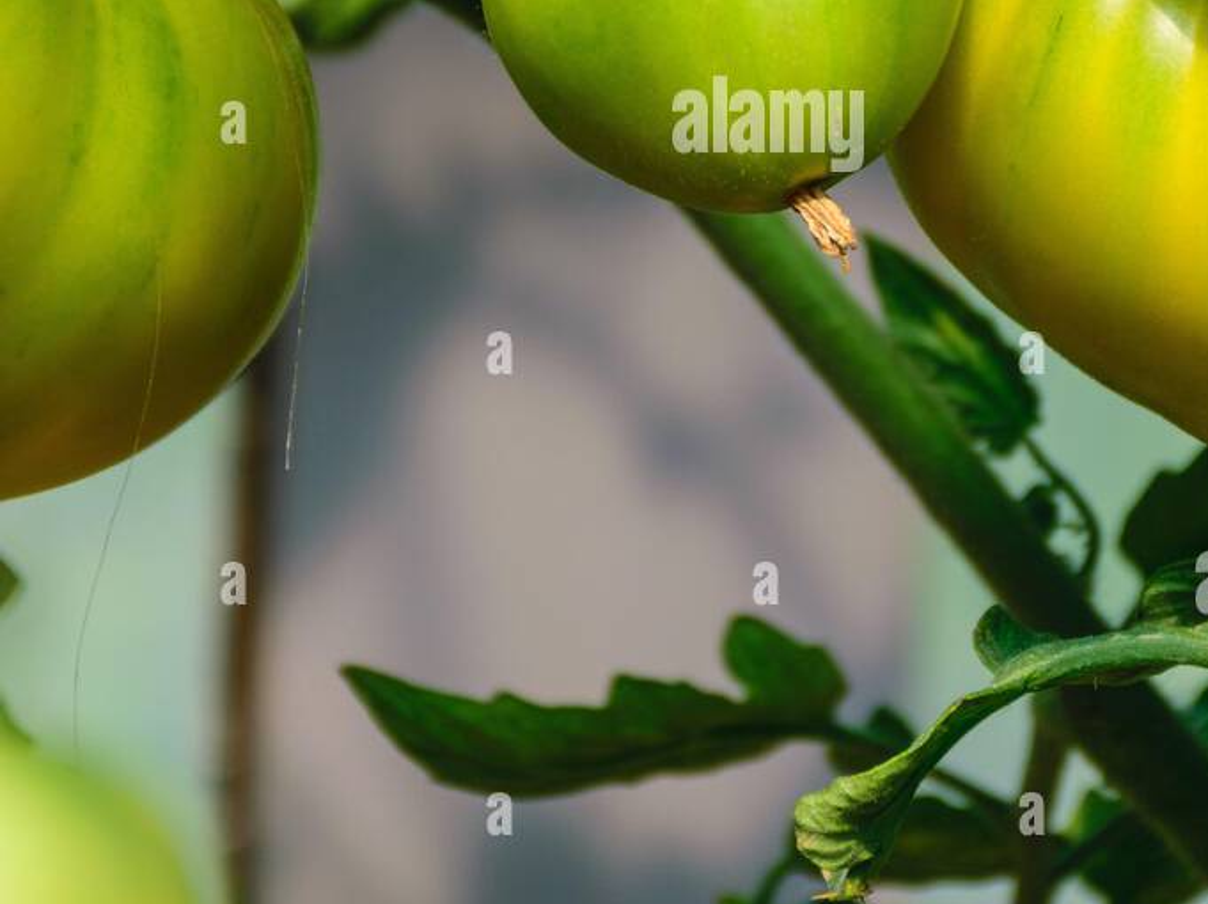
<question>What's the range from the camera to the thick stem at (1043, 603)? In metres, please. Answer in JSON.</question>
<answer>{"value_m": 0.492}</answer>
